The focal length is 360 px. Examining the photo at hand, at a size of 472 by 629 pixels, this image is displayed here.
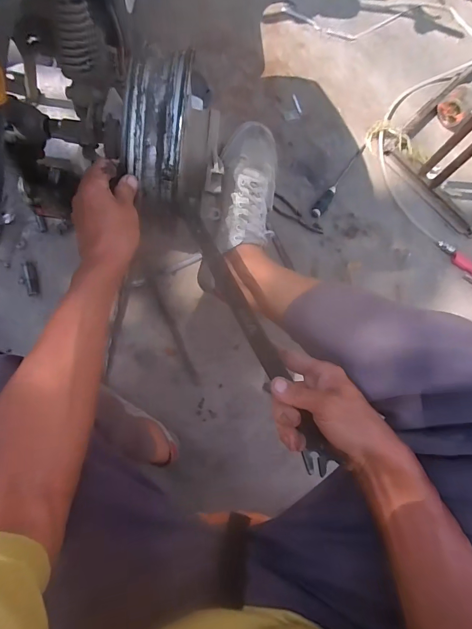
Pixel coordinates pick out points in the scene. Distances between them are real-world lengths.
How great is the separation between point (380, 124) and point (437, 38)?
0.397 metres

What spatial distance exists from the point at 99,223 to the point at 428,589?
1.561ft

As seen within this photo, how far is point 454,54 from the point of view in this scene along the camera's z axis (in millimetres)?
1111

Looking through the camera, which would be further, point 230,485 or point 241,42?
point 241,42

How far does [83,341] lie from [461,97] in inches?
46.49

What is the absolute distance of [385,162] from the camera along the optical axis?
3.299 feet

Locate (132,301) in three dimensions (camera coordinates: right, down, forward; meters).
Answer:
(-0.237, -0.029, 0.827)

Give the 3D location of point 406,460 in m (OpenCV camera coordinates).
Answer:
(0.158, 0.136, 0.327)

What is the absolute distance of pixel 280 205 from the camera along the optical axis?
3.137 feet

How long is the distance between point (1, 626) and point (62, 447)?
4.90 inches

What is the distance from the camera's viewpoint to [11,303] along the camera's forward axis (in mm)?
801

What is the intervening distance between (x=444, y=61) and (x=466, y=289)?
2.288 feet

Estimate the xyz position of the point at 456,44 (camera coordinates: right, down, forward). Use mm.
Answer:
(670, -820, 1134)

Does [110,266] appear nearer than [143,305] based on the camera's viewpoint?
Yes

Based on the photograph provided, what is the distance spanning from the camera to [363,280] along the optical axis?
93.9 centimetres

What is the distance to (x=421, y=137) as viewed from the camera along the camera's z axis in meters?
1.052

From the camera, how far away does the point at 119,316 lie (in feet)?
2.694

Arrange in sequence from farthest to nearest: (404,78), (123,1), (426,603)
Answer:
(404,78)
(123,1)
(426,603)

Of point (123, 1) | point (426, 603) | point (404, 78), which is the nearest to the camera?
point (426, 603)

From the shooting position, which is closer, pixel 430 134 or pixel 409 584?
pixel 409 584

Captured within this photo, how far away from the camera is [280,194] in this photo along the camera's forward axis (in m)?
0.960

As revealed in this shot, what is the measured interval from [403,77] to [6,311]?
4.065 feet

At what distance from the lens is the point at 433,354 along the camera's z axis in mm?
367
